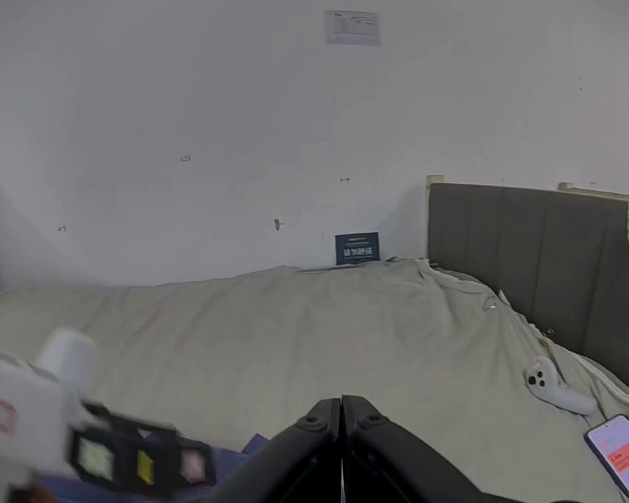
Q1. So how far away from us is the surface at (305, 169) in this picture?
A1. 46.7in

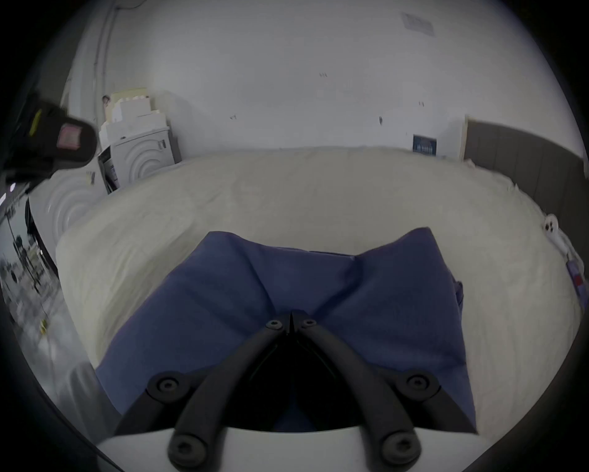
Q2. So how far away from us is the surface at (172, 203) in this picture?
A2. 12.9in

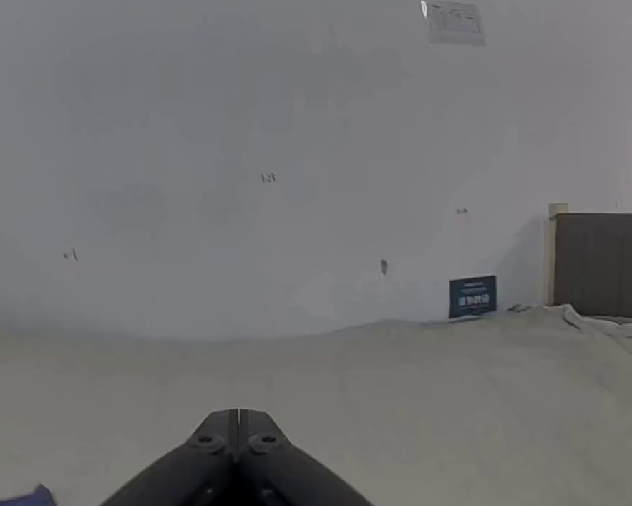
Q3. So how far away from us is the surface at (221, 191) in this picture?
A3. 45.6in

